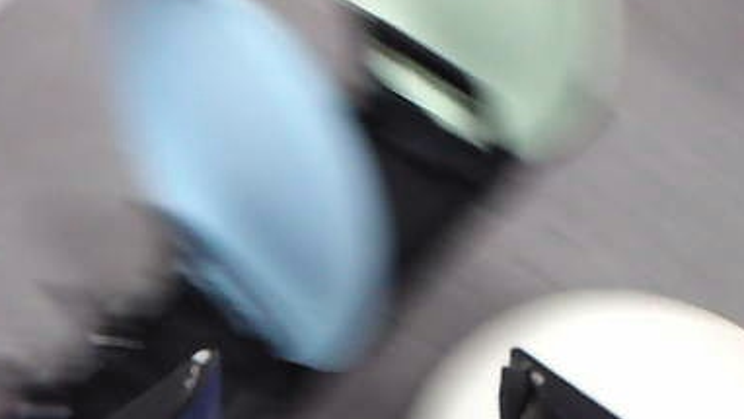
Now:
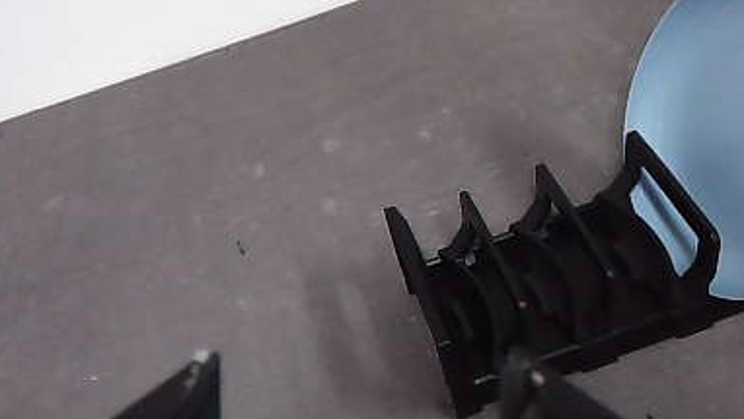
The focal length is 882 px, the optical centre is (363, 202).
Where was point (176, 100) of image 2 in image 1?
out of view
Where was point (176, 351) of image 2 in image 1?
out of view
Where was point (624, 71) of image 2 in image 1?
hidden
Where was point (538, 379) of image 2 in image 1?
on the gripper
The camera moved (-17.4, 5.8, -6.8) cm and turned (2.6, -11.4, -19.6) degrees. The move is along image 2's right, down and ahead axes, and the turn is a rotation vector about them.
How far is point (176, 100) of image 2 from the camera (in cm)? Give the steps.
Match in image 1: out of view, so can't triangulate
Depth ≈ 84.2 cm
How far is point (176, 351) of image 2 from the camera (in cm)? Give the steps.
Match in image 1: out of view, so can't triangulate
Depth ≈ 63.2 cm
